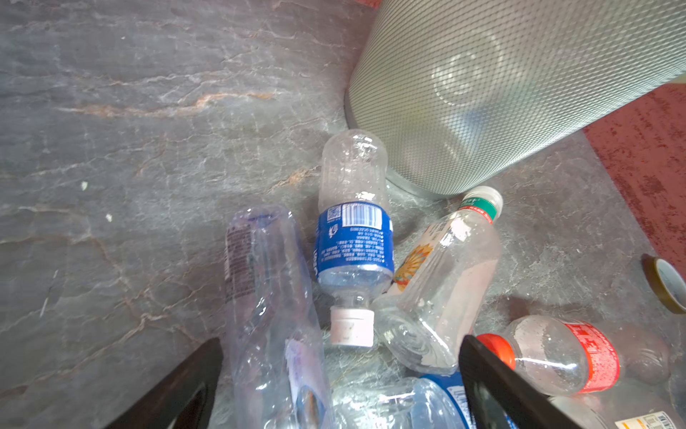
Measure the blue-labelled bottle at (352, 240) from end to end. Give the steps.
Real span ≈ 15.9 cm
Edge pixels: (349, 130), (356, 345)
Apparent span = sqrt((356 - 349)^2 + (345 - 130)^2) = 215 px
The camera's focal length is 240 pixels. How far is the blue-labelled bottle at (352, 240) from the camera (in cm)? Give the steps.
Depth = focal length * real span / apparent span = 240 * 15.9 / 215 = 17.7 cm
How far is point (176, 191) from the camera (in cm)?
19.5
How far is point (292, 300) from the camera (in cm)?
14.7
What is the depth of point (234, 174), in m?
0.218
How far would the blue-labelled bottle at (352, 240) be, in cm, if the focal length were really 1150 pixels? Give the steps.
Depth = focal length * real span / apparent span = 1150 * 15.9 / 215 = 85.0 cm
